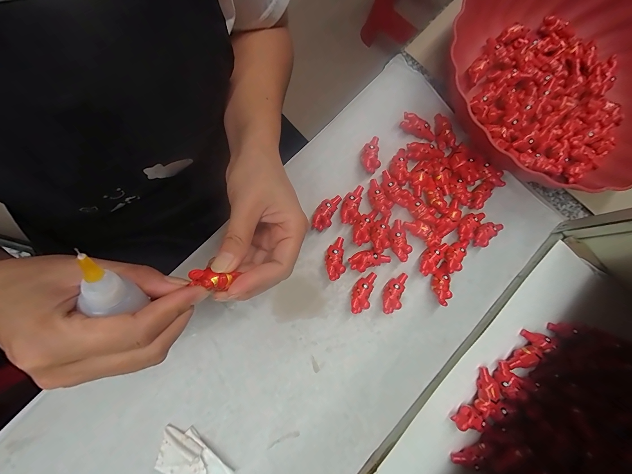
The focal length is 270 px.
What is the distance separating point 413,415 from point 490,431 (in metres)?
0.063

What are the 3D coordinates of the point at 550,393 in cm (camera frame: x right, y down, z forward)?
(20.1, 13.4, 23.5)

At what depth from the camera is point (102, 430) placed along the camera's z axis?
23.0cm

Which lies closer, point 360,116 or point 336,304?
point 336,304

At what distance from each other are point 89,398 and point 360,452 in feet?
0.781

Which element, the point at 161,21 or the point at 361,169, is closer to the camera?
the point at 161,21

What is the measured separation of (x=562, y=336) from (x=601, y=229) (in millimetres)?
101

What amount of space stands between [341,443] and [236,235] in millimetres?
208

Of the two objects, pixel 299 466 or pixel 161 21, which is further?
pixel 299 466

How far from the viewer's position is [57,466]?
0.226m

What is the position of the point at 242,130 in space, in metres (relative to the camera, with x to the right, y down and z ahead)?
(-0.060, -0.088, 0.226)

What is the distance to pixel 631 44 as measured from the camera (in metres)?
0.316

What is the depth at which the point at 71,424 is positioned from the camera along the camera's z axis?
230 millimetres

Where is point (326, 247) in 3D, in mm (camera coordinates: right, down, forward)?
(10, 10, 268)

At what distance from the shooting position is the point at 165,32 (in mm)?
185

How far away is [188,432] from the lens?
23.2cm

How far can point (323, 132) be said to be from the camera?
28.6cm

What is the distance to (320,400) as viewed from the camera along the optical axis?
0.247m

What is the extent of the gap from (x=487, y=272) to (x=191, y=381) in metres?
0.303

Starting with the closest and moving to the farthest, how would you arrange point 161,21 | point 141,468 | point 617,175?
point 161,21 → point 141,468 → point 617,175

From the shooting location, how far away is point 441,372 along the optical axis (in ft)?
0.852

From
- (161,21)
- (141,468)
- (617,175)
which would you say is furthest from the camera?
(617,175)

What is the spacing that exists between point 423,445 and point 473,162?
0.886 feet
